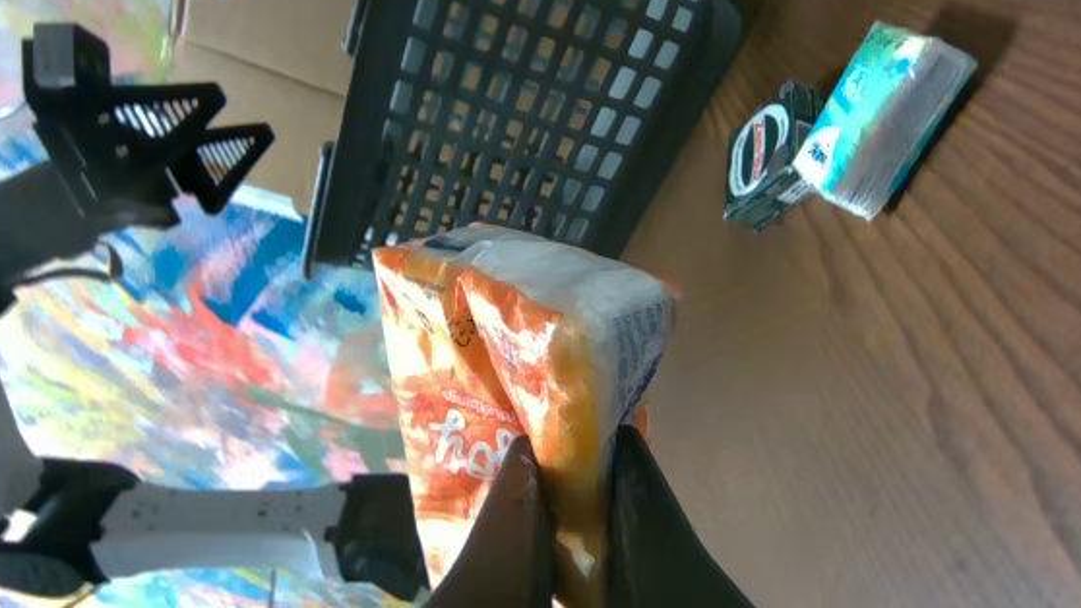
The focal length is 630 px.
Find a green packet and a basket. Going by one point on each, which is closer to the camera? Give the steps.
Green packet: at (905, 76), depth: about 24.6 cm
Basket: at (543, 43), depth: about 47.3 cm
Compare the depths: 24.6 < 47.3
Closer to the camera: green packet
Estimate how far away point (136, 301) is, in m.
1.106
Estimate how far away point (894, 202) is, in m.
0.271
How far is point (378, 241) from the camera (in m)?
0.574
